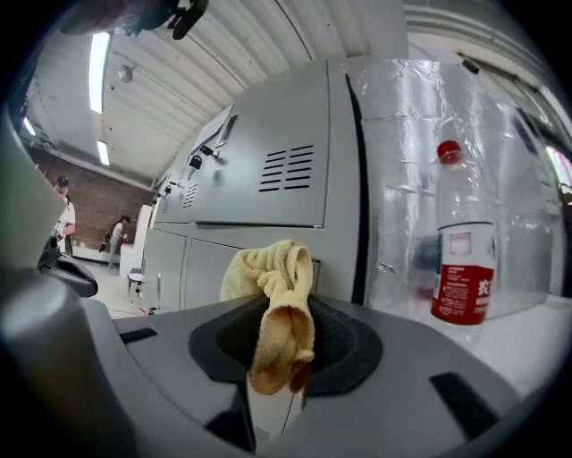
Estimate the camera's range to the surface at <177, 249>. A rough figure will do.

Around 11 inches.

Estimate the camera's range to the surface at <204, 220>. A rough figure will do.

Around 8 inches.

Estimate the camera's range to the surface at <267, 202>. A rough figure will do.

Around 6 inches.

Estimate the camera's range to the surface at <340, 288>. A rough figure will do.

Around 4 inches.

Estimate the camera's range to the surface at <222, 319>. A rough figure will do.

Around 2 inches.

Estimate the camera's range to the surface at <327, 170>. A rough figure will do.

Around 5 inches.

